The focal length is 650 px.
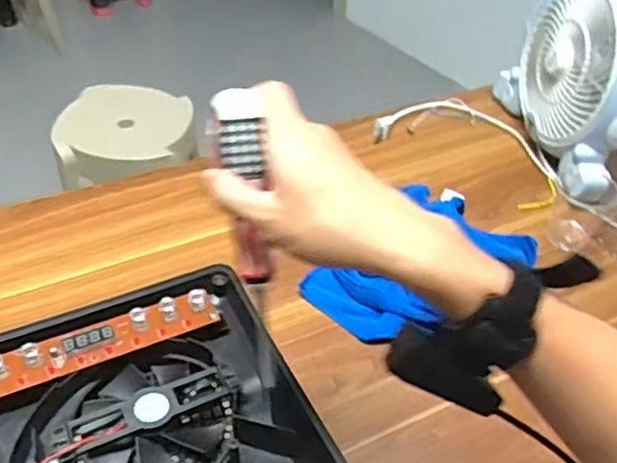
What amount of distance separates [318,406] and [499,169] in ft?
1.45

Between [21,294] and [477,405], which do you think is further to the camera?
[21,294]

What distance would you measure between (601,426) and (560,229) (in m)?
0.46

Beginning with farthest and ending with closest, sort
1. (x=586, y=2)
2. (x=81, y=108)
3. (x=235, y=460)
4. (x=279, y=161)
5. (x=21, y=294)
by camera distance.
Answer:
(x=81, y=108) > (x=586, y=2) > (x=21, y=294) > (x=235, y=460) > (x=279, y=161)

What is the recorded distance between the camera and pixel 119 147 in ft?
4.31

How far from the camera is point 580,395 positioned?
33.1 cm

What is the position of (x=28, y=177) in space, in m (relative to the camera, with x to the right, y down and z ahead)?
(-0.939, -0.174, 2.302)

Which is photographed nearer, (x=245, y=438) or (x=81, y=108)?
(x=245, y=438)

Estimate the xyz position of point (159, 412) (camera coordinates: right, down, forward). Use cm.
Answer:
(-11.3, 13.9, 49.8)

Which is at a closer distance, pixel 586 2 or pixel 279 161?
pixel 279 161

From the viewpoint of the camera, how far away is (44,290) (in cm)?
65.0

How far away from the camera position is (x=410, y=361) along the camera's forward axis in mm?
368

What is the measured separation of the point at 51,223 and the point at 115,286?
5.66 inches

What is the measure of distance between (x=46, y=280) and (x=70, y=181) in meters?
0.68

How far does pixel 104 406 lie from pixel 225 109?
0.27m

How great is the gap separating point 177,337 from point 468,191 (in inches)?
16.94

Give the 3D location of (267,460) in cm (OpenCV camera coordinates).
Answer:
(-3.2, 18.0, 50.5)

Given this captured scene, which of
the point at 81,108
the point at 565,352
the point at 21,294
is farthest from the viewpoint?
the point at 81,108

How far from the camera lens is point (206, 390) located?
0.54 m

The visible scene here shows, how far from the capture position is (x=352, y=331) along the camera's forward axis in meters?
0.62

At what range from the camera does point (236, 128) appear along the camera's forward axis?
0.39m

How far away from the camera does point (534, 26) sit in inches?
34.92

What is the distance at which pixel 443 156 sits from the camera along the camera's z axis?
0.86m
